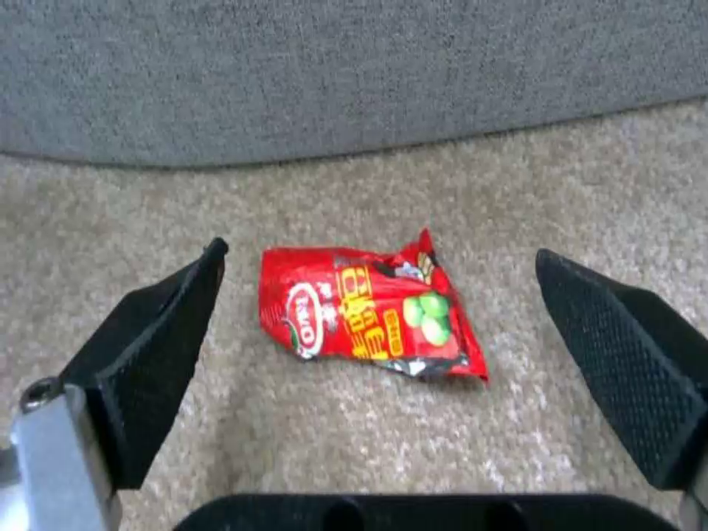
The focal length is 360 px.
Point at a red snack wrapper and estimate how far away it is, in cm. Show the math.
Location: (369, 313)
Edges: (258, 294), (461, 304)
Size in pixels = √((461 − 258)² + (304 − 294)²) = 203 px
Physical size ≈ 7.5 cm
Distance from the camera = focal length × physical size / size in pixels = 360 × 7.5 / 203 = 13.3 cm
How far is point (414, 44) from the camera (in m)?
0.143
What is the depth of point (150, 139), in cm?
17.2
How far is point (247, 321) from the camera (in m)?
0.148
